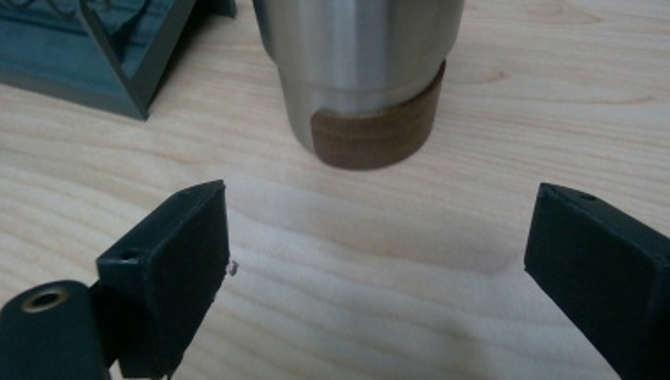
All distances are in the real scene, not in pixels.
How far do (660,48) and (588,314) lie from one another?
193 mm

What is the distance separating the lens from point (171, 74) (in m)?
0.203

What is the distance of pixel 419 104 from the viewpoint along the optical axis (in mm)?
137

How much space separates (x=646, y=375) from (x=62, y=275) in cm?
16.9

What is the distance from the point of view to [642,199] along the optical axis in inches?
5.61

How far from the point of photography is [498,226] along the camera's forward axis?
14.0cm

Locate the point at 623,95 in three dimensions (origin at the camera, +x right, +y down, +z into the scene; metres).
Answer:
(0.134, -0.044, 0.174)

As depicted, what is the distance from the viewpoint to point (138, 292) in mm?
61

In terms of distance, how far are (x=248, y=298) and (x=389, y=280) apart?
0.048 m

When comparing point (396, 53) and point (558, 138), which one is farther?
point (558, 138)

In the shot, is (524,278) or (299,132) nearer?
(524,278)

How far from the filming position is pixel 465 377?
11.3 centimetres

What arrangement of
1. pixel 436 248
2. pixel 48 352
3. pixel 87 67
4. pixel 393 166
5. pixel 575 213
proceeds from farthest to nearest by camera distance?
1. pixel 87 67
2. pixel 393 166
3. pixel 436 248
4. pixel 575 213
5. pixel 48 352

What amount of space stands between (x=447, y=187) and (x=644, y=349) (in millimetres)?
94

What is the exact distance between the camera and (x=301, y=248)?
0.140 meters

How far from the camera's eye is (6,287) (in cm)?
13.8

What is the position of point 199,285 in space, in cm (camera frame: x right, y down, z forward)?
(-2.7, 1.9, 7.6)

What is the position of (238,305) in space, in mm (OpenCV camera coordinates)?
(-33, 39, 129)

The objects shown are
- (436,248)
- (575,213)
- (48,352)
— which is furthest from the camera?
(436,248)

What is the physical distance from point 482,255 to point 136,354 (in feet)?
0.362

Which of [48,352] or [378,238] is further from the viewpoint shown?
[378,238]

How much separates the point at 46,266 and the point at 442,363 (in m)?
0.144

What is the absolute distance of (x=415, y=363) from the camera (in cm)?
11.6
